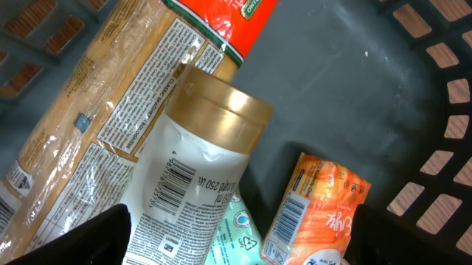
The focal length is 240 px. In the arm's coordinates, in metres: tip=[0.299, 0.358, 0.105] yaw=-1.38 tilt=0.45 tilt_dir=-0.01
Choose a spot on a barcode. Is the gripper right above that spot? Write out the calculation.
Barcode: pixel (181, 174)
Going straight down, the gripper lands at: (231, 201)
Gap right in the image ~ -0.024 m
Gap up in the image ~ 0.015 m
Image right, in the arm's axes = (cos(yaw), sin(yaw)) = (cos(-1.38), sin(-1.38)) = (0.190, -0.982)
Image up, in the arm's axes = (-sin(yaw), cos(yaw)) = (0.982, 0.190)
Move = gap right * image right + gap up * image up = -0.024 * (0.190, -0.982) + 0.015 * (0.982, 0.190) = (0.010, 0.026) m
Goal = tip + move = (0.299, 0.358) + (0.010, 0.026) = (0.309, 0.384) m
Length of the move = sqrt(0.010**2 + 0.026**2) = 0.028 m
Lined up (within 0.02 m)? 0.028 >= 0.02, so no
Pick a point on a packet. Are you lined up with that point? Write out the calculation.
Packet: pixel (307, 239)
Going straight down, the gripper lands at: (231, 201)
Gap right in the image ~ 0.046 m
Gap up in the image ~ -0.029 m
Image right, in the arm's axes = (cos(yaw), sin(yaw)) = (cos(-1.38), sin(-1.38)) = (0.190, -0.982)
Image up, in the arm's axes = (-sin(yaw), cos(yaw)) = (0.982, 0.190)
Move = gap right * image right + gap up * image up = 0.046 * (0.190, -0.982) + (-0.029) * (0.982, 0.190) = (-0.020, -0.051) m
Goal = tip + move = (0.299, 0.358) + (-0.020, -0.051) = (0.279, 0.307) m
Length of the move = sqrt((-0.020)**2 + (-0.051)**2) = 0.055 m
Lined up (within 0.02 m)? 0.055 >= 0.02, so no
